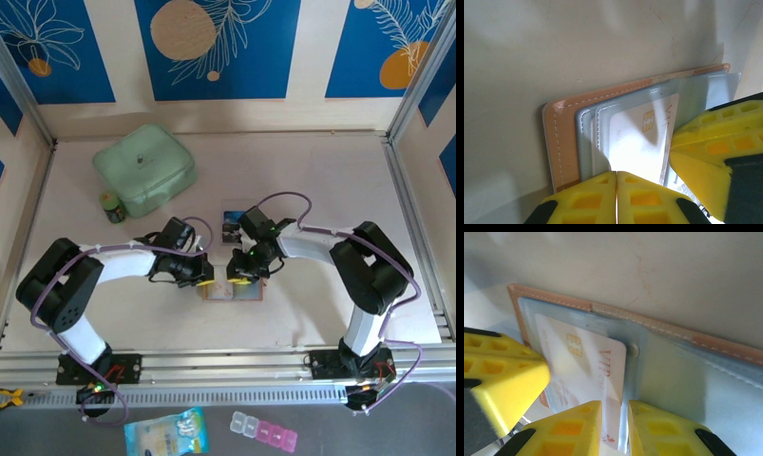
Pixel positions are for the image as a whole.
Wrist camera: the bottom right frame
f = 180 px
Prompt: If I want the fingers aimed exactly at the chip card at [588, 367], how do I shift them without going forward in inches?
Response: left: 0.6 in / up: 0.7 in

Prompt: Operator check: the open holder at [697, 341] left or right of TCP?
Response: right

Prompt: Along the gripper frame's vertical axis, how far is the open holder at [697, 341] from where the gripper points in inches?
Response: up: 1.8 in

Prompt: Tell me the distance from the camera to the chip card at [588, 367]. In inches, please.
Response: 3.7 in

